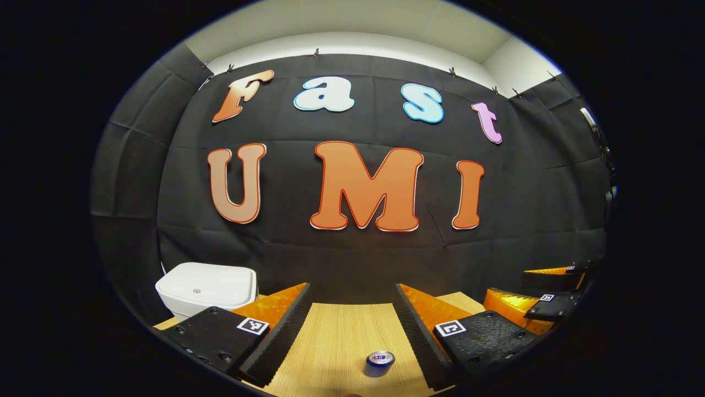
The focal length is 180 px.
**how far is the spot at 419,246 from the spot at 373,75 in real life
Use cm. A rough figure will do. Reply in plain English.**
The 3D distance between the spot at 373,75 and the spot at 419,246 comes to 87 cm.

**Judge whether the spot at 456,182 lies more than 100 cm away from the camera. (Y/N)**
N

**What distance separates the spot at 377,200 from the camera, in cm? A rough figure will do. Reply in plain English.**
The spot at 377,200 is at a depth of 58 cm.

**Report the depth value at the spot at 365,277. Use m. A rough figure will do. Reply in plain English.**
Seen from the camera, the spot at 365,277 lies at a depth of 0.62 m.

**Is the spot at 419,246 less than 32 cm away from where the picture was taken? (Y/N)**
N

